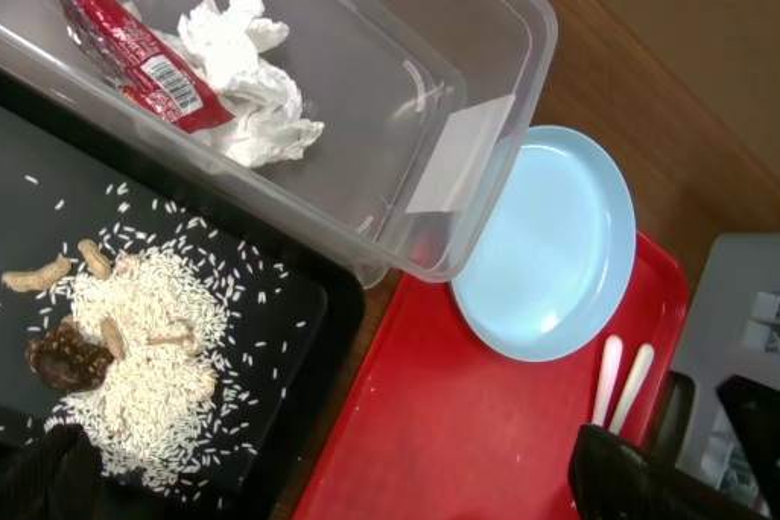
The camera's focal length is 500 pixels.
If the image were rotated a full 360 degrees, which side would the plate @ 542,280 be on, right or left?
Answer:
right
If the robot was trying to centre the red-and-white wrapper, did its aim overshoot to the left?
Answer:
no
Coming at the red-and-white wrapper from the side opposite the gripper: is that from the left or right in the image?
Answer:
left
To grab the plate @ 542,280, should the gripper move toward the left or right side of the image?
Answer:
right
